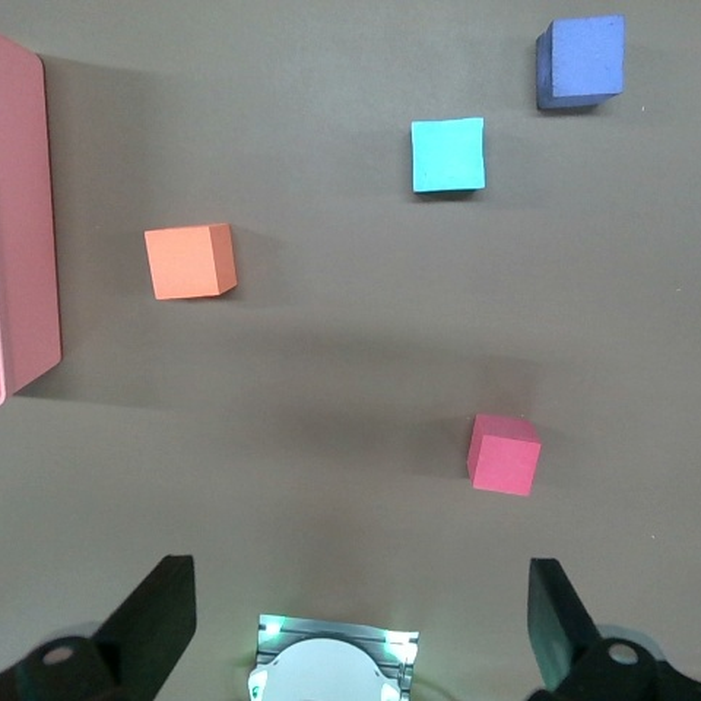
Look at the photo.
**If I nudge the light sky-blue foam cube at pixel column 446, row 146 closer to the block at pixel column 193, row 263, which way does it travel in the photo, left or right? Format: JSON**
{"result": "left"}

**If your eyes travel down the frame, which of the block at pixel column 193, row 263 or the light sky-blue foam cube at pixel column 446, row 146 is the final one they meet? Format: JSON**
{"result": "the block"}

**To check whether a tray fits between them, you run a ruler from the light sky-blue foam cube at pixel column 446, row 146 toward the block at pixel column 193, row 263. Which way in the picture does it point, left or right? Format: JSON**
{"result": "left"}

